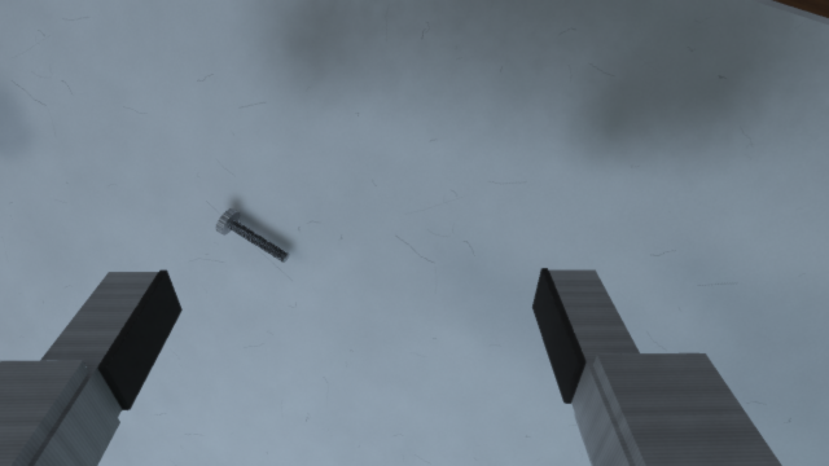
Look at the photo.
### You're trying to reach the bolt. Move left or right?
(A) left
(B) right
(A)

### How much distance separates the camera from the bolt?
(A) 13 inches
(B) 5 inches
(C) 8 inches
(C)

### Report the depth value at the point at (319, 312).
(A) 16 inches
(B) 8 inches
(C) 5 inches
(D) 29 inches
(B)

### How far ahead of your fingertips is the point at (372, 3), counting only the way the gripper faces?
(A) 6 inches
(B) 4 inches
(B)

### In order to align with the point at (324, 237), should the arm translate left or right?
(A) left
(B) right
(A)

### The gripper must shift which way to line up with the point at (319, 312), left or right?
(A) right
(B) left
(B)

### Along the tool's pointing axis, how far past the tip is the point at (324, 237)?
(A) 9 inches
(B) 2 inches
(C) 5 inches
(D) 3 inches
(D)

